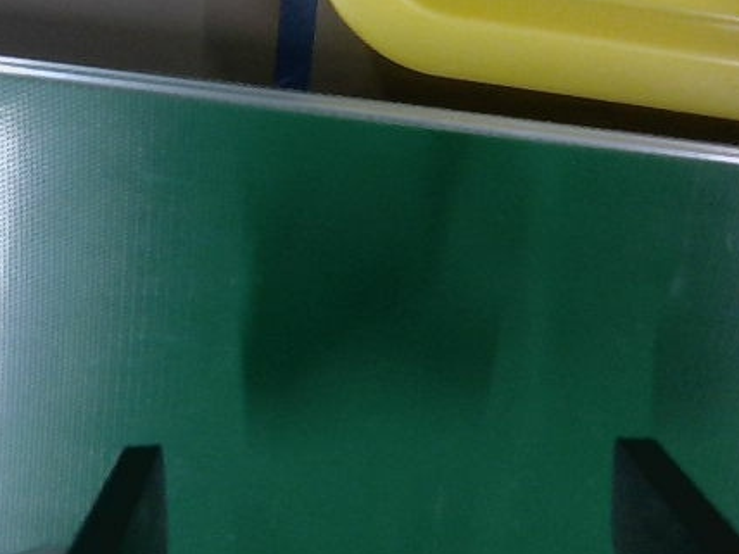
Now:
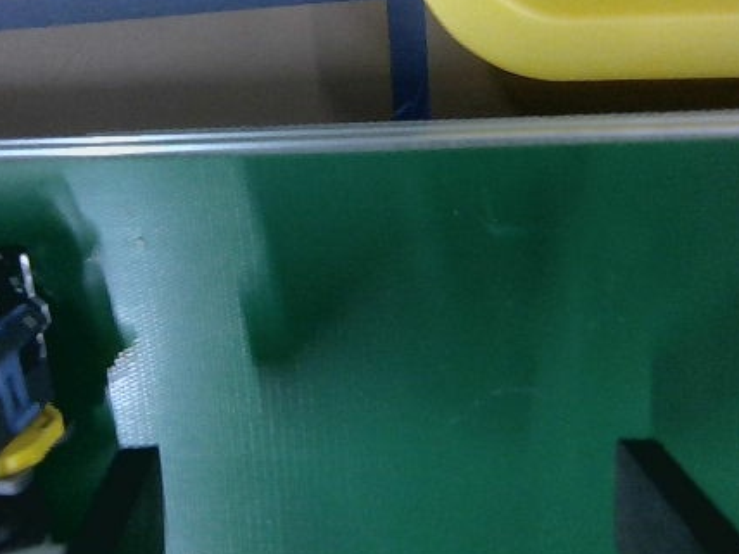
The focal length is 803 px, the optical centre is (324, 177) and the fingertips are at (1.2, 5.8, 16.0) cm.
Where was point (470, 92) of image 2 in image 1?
[348, 73]
